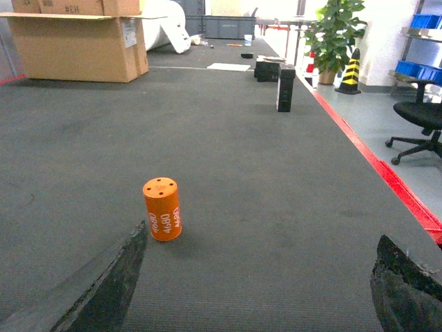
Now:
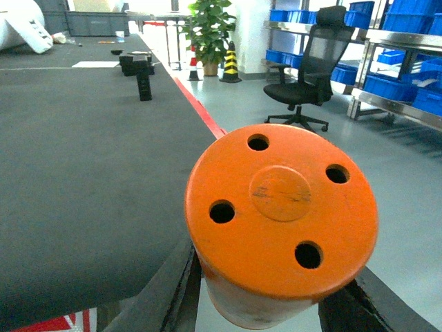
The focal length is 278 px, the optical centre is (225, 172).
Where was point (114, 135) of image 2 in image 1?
[256, 149]
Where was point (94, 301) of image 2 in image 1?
out of view
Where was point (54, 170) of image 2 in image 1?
[202, 181]
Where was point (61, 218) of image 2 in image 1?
[215, 245]
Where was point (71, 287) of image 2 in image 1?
out of view
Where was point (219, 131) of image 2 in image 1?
[377, 163]
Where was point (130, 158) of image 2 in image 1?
[278, 182]
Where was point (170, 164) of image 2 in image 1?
[326, 199]
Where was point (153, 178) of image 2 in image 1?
[309, 214]
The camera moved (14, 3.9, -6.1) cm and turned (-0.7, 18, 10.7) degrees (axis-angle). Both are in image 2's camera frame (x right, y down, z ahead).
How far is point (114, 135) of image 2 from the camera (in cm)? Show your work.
Same point in image 1: (256, 149)
Lens distortion: small
Without the rotation = (256, 149) rotated by (0.7, -18, -10.7) degrees = (163, 148)
Shift in x = 163 − 114 = 49 px
Pixels from centre = 163 − 225 = -62 px
Depth = (focal length × move right − pixels from centre × move ahead) ÷ shift = (278 × 14 − (-62) × (-6.1)) ÷ 49 = (3892 − 378.2) ÷ 49 = 3513.8 ÷ 49 = 71.7 cm
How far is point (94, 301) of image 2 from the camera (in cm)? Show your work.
Same point in image 1: out of view, so can't triangulate
Depth by eye ≈ 36.7 cm
